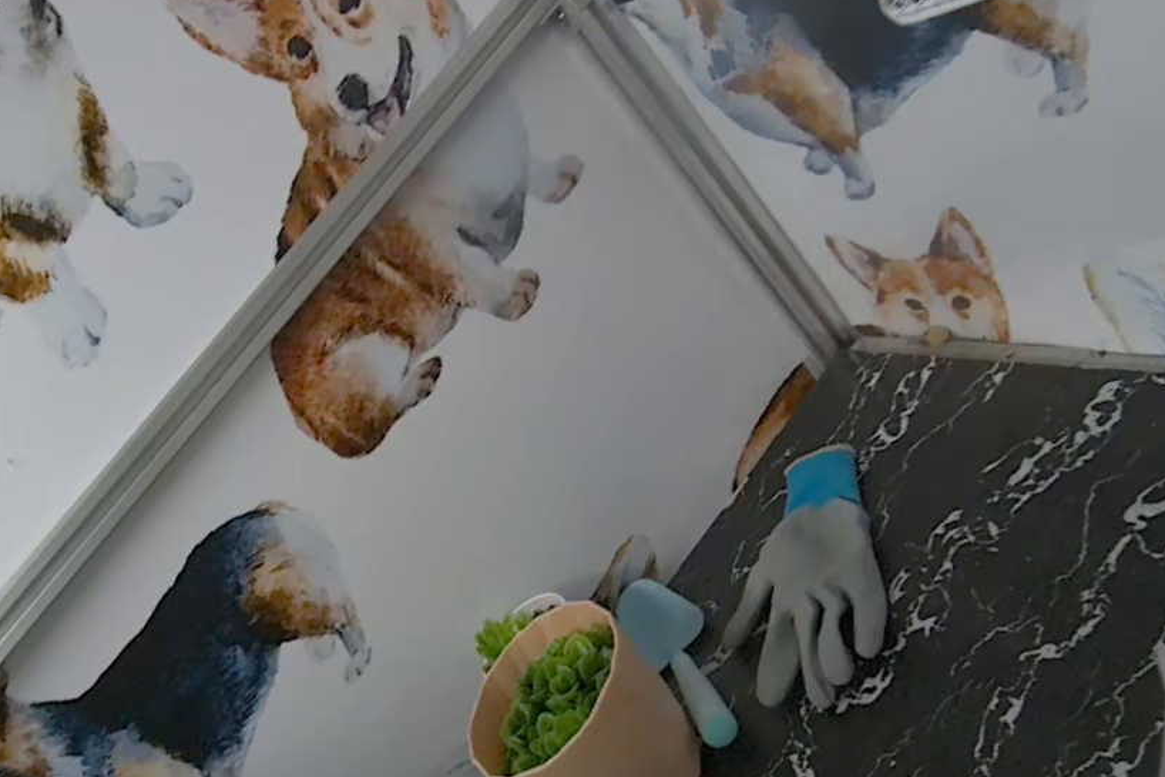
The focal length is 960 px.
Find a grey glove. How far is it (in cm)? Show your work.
Position in the image: (819, 570)
Endpoints: (774, 707), (860, 498)
Size in the image = sqrt((860 - 774)^2 + (707 - 498)^2) = 226 px
True size ≈ 16.3 cm
Distance = focal length * true size / size in the image = 960 * 16.3 / 226 = 69.2 cm
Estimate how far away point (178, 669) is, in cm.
75.1
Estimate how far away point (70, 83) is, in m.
0.668
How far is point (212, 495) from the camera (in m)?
0.740
